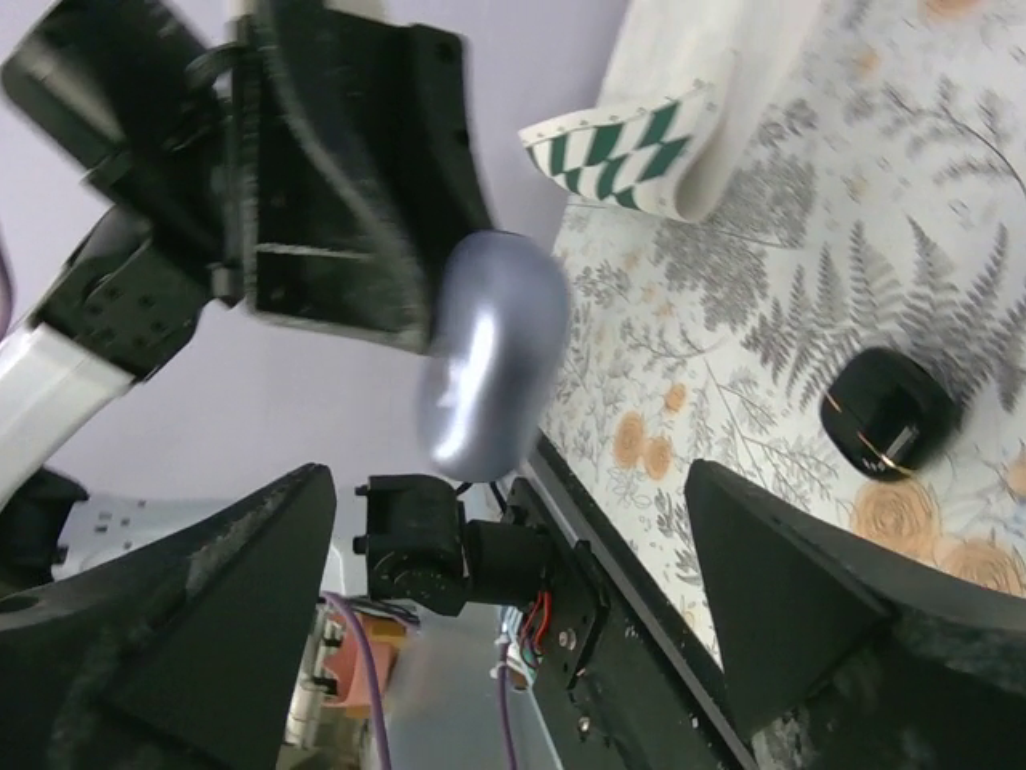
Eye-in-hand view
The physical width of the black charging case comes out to 4.8 cm.
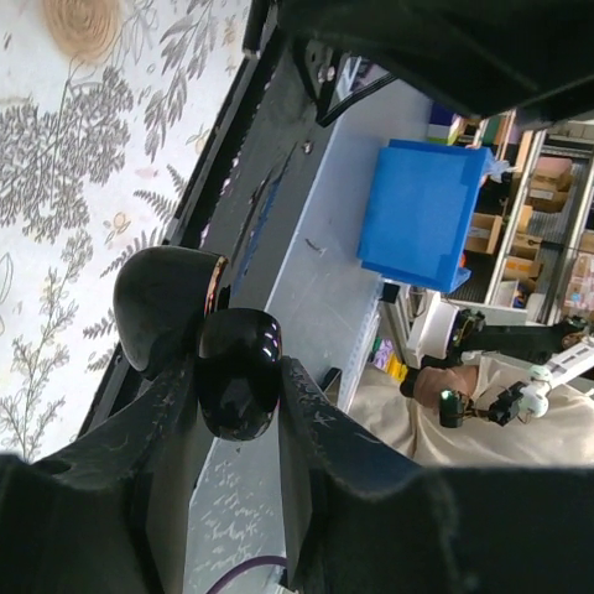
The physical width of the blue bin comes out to 11.1 cm.
